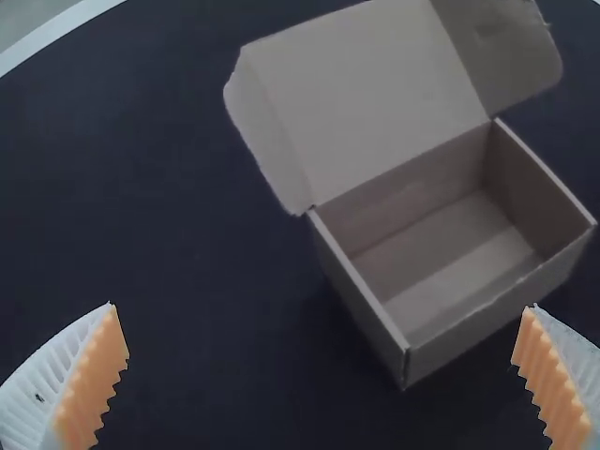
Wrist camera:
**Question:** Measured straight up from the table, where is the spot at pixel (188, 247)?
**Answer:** 0 millimeters

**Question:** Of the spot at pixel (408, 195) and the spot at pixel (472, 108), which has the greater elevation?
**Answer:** the spot at pixel (472, 108)

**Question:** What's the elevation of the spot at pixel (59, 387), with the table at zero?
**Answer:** 293 millimeters

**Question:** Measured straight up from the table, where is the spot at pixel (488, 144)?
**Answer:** 60 millimeters

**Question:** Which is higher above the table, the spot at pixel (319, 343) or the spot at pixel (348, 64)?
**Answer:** the spot at pixel (348, 64)

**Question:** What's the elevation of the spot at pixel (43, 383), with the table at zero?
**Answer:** 294 millimeters

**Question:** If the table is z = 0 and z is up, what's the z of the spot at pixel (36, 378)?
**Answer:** 294 millimeters

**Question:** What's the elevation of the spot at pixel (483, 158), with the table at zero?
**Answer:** 41 millimeters

